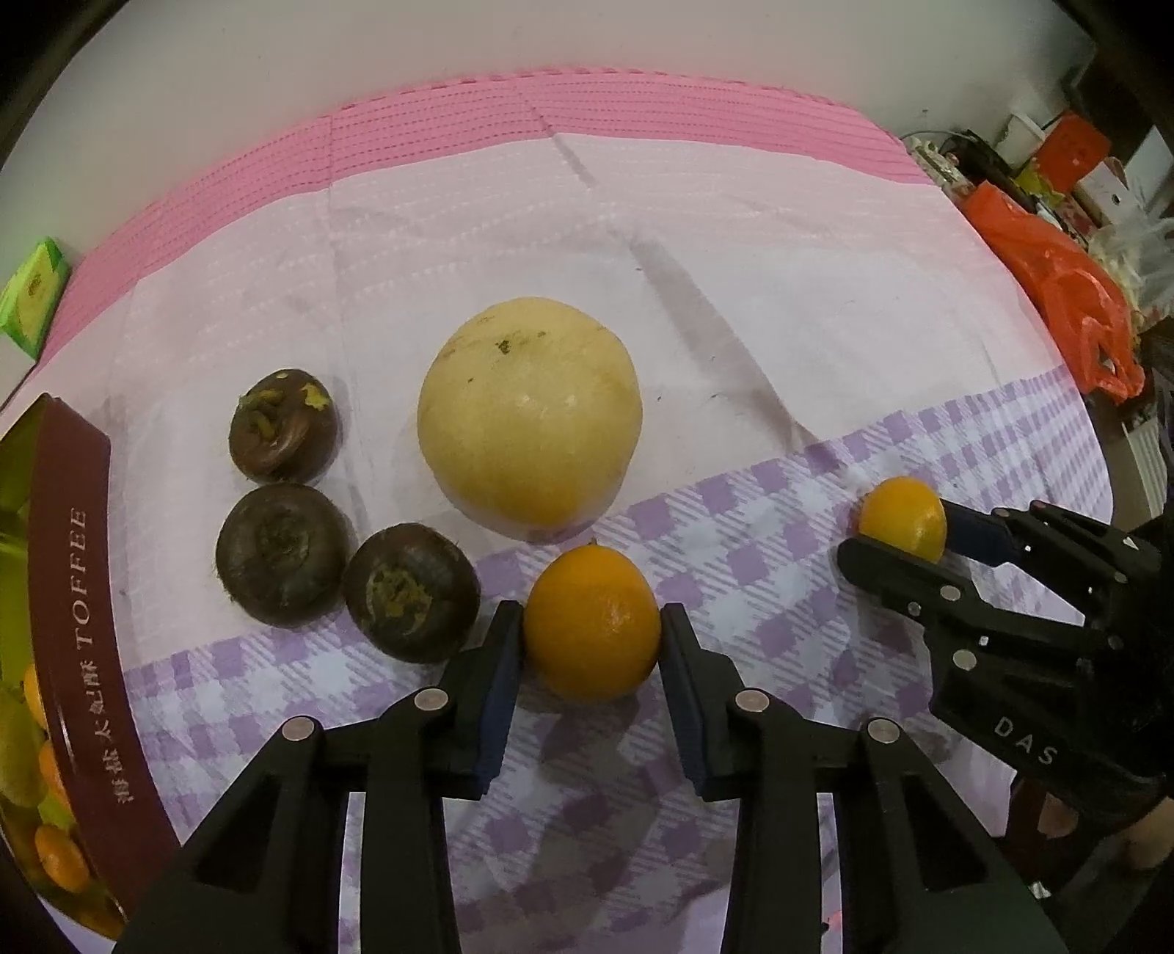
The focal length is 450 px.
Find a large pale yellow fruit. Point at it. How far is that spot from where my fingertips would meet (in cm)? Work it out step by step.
Where the fingertips would meet: pixel (587, 614), depth ≈ 13.1 cm
Large pale yellow fruit: pixel (527, 415), depth ≈ 10.2 cm
Ahead = object depth − fingertip depth = 10.2 − 13.1 = -2.9 cm
Right of the fingertips ≈ -1.4 cm
Down from the fingertips ≈ -5.3 cm
Distance = √(ahead² + right² + down²) = √((-2.9)² + (-1.4)² + (-5.3)²) = 6.2 cm
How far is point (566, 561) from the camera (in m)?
0.109
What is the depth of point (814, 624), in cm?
13.7
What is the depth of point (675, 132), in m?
0.241
